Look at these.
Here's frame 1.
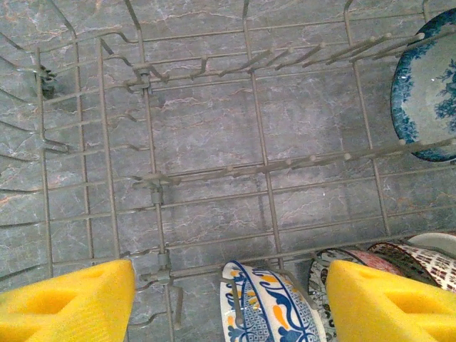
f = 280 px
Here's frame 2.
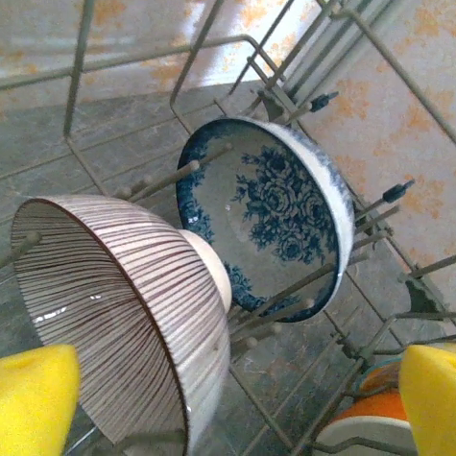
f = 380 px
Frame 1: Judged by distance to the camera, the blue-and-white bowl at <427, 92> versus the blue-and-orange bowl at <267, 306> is farther.
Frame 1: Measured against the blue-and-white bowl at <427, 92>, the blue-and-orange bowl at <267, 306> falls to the left in the image.
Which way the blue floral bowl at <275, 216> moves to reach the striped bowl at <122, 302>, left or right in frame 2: left.
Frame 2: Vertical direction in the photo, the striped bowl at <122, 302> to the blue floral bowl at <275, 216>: up.
